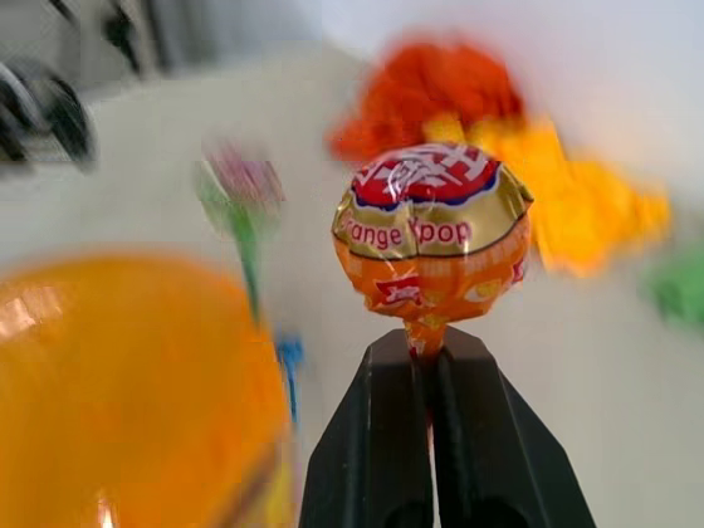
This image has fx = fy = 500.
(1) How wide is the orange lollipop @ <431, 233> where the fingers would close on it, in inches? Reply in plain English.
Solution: The true width of the orange lollipop @ <431, 233> is 1.2 inches.
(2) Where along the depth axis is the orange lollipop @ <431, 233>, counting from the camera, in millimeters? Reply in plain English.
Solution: The z-distance from the camera to the orange lollipop @ <431, 233> is 74 millimeters.
